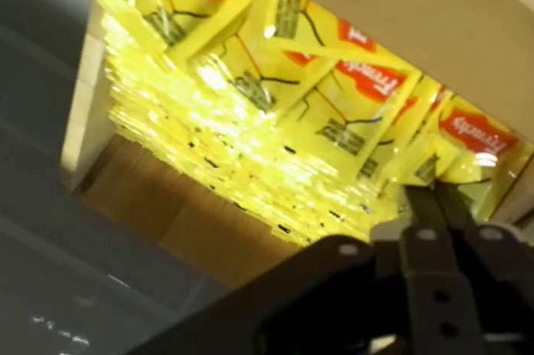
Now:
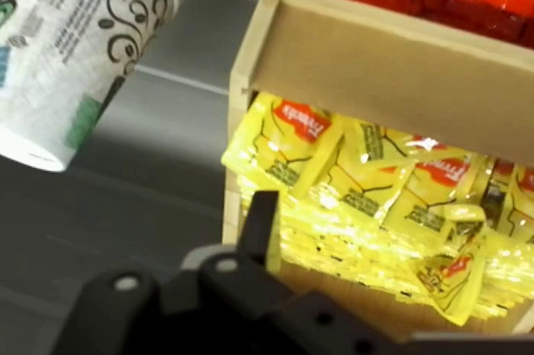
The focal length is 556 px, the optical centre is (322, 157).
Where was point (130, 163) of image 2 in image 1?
[11, 6]
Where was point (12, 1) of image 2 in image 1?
out of view
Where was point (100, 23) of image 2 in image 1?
out of view
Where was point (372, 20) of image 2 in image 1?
out of view
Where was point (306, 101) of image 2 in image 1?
out of view
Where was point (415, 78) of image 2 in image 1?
out of view
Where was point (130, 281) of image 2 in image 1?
on the gripper
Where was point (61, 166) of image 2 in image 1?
out of view
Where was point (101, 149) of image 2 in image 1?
out of view
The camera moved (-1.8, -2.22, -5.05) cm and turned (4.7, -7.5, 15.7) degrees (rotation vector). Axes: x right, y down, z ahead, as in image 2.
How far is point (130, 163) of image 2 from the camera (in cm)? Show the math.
Same point in image 1: (11, 6)
Lens distortion: small
With the camera's turn undone = (11, 6) rotated by (-4.7, 7.5, -15.7) degrees = (82, 134)
Shift in x = 82 - 130 = -48 px
Pixels from centre = 82 - 322 = -240 px
Depth = (focal length · move right - pixels from centre · move ahead) / shift = (556 · (-1.8) - (-240) · (-5.05)) / (-48) = (-1000.8 - 1212) / (-48) = -2212.8 / (-48) = 46.1 cm
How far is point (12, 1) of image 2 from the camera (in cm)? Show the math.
Same point in image 1: out of view, so can't triangulate
Depth ≈ 26.5 cm
